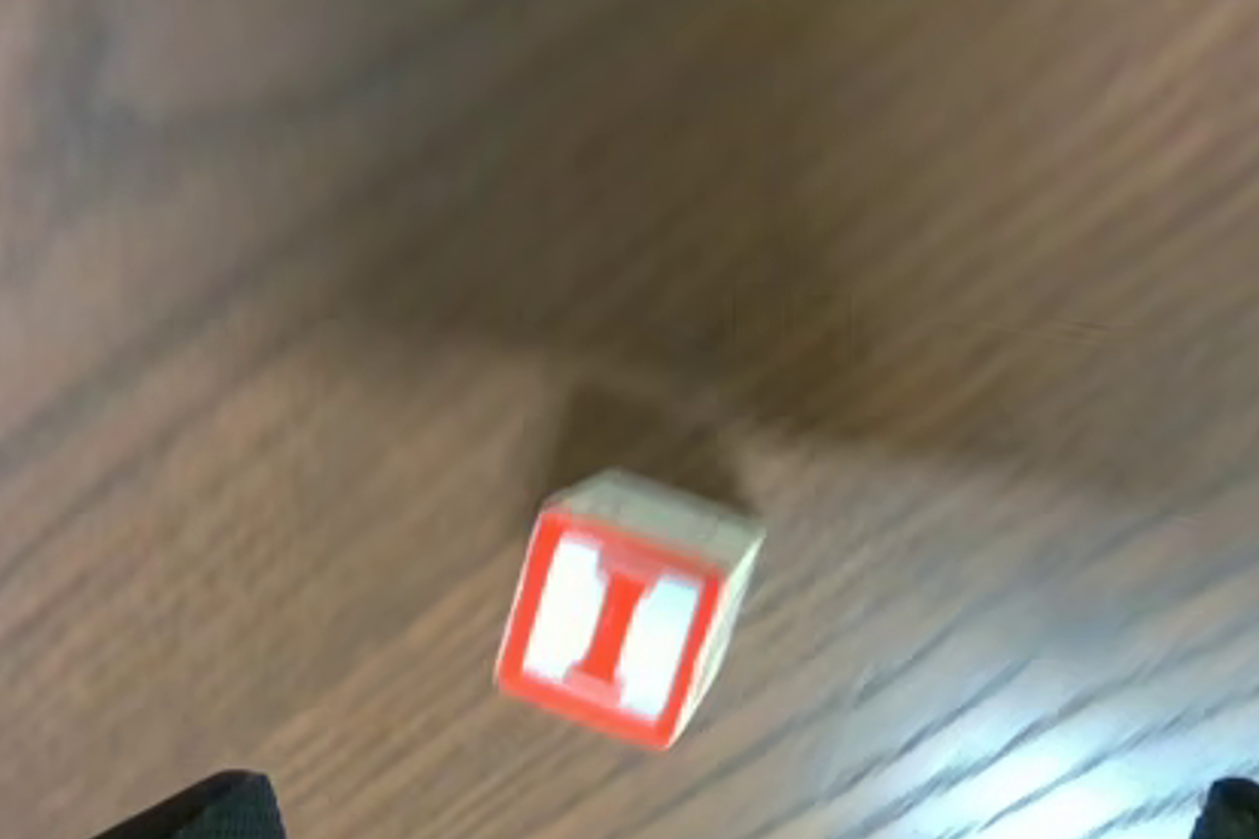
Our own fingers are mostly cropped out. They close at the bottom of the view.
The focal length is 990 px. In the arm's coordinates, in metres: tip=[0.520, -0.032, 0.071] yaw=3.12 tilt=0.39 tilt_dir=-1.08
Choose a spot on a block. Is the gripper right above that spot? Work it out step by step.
Block: pixel (640, 551)
Spot straight below the gripper: (809, 623)
Error right in the picture ≈ -0.021 m
Error up in the picture ≈ 0.017 m
Picture right, in the arm's axes = (cos(yaw), sin(yaw)) = (cos(3.12), sin(3.12)) = (-1.000, 0.022)
Picture up, in the arm's axes = (-sin(yaw), cos(yaw)) = (-0.022, -1.000)
Move = error right × picture right + error up × picture up = -0.021 × (-1.000, 0.022) + 0.017 × (-0.022, -1.000) = (0.021, -0.017) m
Target = tip + move = (0.520, -0.032) + (0.021, -0.017) = (0.541, -0.049) m
Length of the move = √(0.021² + (-0.017)²) = 0.027 m
Lined up (within 0.02 m)? 0.027 ≥ 0.02, so no
